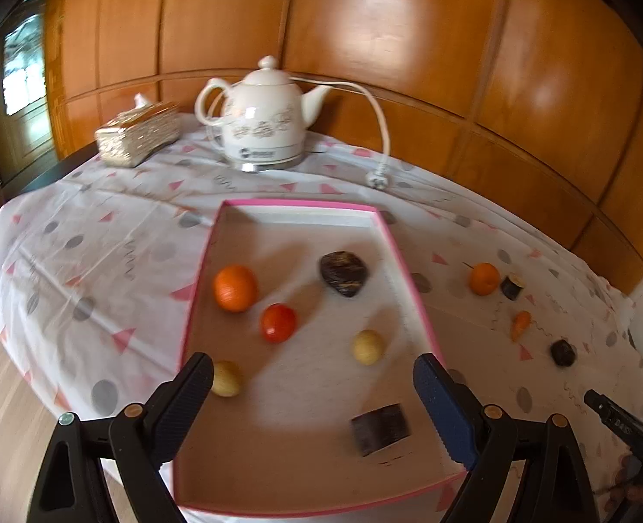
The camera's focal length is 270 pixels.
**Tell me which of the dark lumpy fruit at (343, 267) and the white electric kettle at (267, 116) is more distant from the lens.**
The white electric kettle is deeper.

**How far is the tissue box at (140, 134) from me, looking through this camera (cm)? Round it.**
39 centimetres from the camera.

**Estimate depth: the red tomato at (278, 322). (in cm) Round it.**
Approximately 19 centimetres.

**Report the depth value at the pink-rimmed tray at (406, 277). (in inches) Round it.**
Roughly 10 inches.

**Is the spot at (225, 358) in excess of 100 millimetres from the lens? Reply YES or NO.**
YES

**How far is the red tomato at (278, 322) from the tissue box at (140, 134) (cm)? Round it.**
48 centimetres

